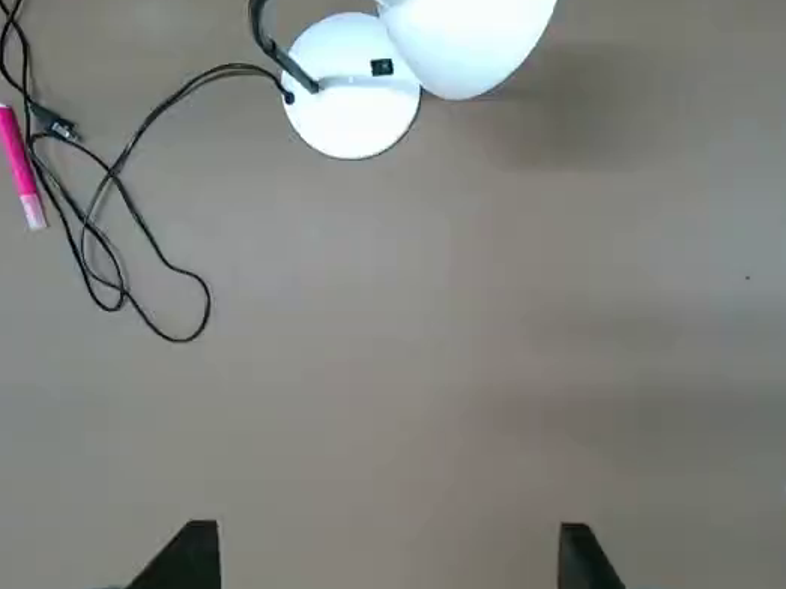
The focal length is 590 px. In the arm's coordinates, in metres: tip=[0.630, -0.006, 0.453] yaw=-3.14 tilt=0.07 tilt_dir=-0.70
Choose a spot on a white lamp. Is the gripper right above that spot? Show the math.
White lamp: at (448, 35)
Going straight down, the gripper lands at: (447, 357)
Gap right in the image: about 0.009 m
Gap up in the image: about 0.199 m
Image right, in the arm's axes = (cos(yaw), sin(yaw)) = (cos(-3.14), sin(-3.14)) = (-1.000, -0.002)
Image up, in the arm's axes = (-sin(yaw), cos(yaw)) = (0.002, -1.000)
Move = gap right * image right + gap up * image up = 0.009 * (-1.000, -0.002) + 0.199 * (0.002, -1.000) = (-0.009, -0.199) m
New position = tip + move = (0.630, -0.006) + (-0.009, -0.199) = (0.621, -0.205) m
Length of the move = sqrt((-0.009)^2 + (-0.199)^2) = 0.199 m
Lined up (within 0.02 m)? 0.199 >= 0.02, so no
